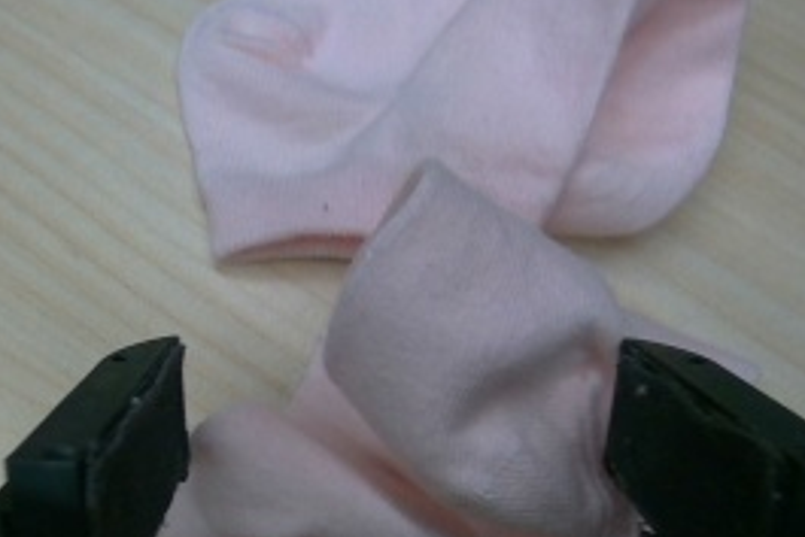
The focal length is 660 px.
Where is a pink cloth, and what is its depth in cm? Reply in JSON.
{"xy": [548, 80], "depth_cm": 14.1}
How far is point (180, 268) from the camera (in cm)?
14.9
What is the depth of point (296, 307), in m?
0.146
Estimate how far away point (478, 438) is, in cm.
8.8
